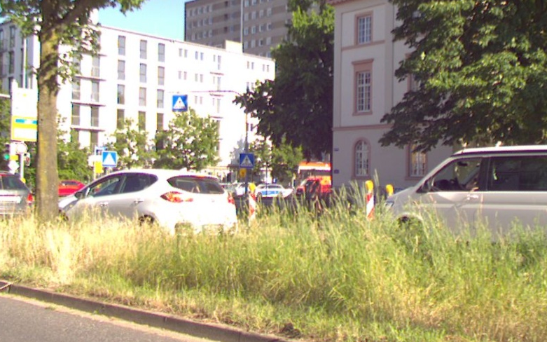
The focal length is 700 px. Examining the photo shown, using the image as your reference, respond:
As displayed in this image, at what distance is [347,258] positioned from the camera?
6.13 m

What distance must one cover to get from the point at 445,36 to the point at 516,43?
7.82ft

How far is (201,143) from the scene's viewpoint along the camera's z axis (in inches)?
3118

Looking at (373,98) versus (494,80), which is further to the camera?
(373,98)

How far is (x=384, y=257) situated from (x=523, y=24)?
71.5 feet

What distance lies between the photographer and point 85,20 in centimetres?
1024

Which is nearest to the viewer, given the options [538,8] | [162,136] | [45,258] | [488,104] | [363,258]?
[363,258]

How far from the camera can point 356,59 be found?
4244cm

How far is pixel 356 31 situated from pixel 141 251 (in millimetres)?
36334

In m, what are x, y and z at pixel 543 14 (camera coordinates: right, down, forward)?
(10.11, -5.68, 26.03)

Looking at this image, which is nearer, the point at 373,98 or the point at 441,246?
the point at 441,246

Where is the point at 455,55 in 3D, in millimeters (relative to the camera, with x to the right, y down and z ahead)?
(6354, -3905, 24335)

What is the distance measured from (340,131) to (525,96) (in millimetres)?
17236

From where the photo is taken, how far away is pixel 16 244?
9762 mm

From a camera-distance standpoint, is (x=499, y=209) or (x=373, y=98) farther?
(x=373, y=98)

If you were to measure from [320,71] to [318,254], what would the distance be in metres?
38.9

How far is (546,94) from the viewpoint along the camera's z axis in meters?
21.9

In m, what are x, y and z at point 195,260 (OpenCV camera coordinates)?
(-0.81, 0.91, 7.32)

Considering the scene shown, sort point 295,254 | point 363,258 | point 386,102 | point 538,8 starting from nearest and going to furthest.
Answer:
point 363,258 → point 295,254 → point 538,8 → point 386,102

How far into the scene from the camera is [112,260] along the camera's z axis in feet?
27.4

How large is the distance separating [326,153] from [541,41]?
1029 inches

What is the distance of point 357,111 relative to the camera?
4259 centimetres

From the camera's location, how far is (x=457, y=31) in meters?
23.4
